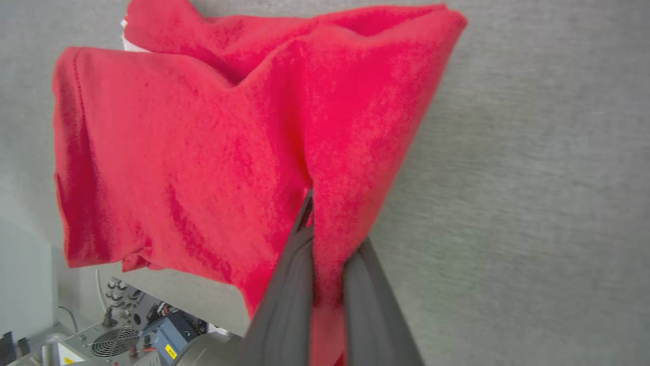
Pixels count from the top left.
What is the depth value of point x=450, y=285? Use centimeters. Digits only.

13.0

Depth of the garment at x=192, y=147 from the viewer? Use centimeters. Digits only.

13.8

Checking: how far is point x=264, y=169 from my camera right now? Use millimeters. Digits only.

124

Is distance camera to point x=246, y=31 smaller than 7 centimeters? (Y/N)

N

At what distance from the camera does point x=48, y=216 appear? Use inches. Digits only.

10.1

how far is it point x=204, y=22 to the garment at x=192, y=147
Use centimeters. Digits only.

6.9

